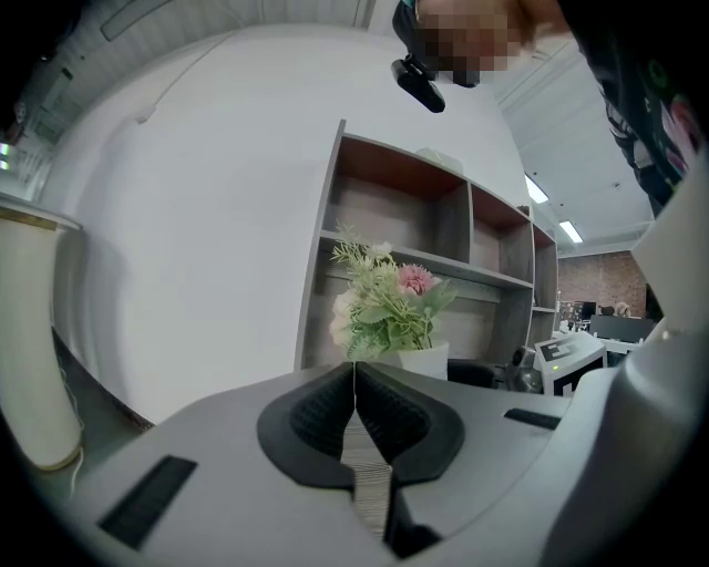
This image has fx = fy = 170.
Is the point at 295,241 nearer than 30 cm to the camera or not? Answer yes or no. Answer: no
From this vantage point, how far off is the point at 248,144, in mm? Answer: 342
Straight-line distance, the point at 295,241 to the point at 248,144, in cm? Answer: 33.2
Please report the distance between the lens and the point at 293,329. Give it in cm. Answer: 38.2
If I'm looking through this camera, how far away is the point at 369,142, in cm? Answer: 27.8
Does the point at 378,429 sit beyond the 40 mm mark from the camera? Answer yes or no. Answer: yes
